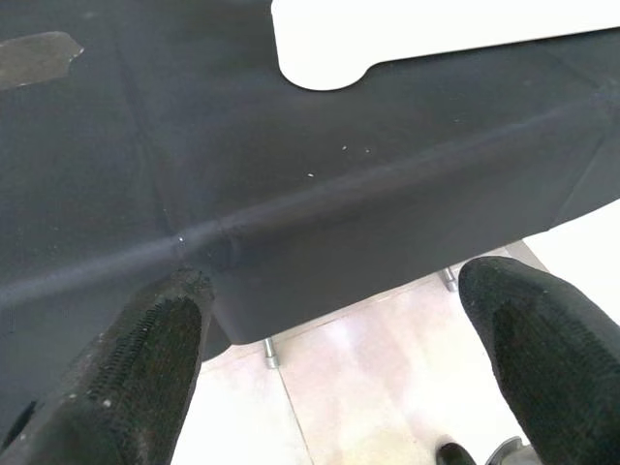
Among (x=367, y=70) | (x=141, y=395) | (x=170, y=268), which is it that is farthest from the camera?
(x=367, y=70)

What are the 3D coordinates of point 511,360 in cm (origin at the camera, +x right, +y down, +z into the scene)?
(3.9, 2.4, 7.7)

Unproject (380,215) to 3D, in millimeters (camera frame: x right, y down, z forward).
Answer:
(38, -11, 216)

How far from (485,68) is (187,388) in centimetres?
25.3

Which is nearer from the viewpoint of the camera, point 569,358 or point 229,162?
point 569,358

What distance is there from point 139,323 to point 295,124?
0.17 metres

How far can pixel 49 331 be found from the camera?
19.0cm

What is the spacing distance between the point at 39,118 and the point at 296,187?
162 mm

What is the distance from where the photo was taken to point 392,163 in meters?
0.21

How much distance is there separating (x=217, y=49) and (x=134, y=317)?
0.789 feet

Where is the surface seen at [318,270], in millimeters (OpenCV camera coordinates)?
(5, 20, 232)

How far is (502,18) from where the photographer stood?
23.1cm

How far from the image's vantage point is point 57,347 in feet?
0.65

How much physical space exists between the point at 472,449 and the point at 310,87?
31.06 inches

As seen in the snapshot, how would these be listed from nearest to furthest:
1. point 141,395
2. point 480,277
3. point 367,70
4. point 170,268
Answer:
point 141,395 < point 480,277 < point 170,268 < point 367,70

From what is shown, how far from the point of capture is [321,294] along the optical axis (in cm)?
25.3

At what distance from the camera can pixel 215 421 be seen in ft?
2.64

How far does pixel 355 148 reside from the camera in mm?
215

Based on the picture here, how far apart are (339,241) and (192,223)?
78mm

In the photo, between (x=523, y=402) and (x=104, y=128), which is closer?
(x=523, y=402)

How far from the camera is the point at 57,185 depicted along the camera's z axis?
0.680 ft

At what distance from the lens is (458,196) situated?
0.23 meters

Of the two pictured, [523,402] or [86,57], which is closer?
[523,402]
